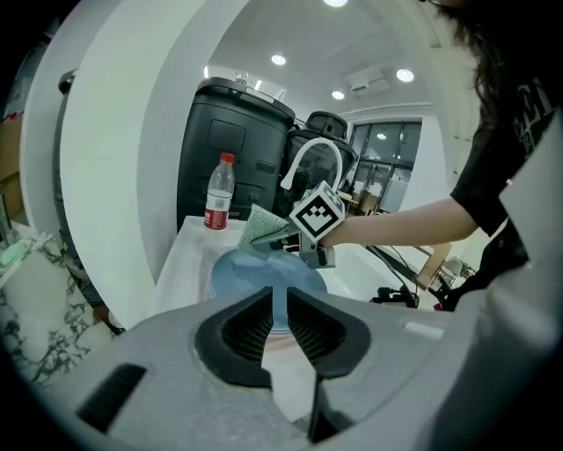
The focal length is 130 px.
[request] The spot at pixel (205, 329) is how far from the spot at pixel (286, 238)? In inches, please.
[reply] 8.2 in
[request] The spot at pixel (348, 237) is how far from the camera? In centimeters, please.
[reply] Around 21.8 cm.
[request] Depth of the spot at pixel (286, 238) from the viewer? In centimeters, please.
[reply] Roughly 24.9 cm from the viewpoint.
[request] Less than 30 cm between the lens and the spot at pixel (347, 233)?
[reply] yes
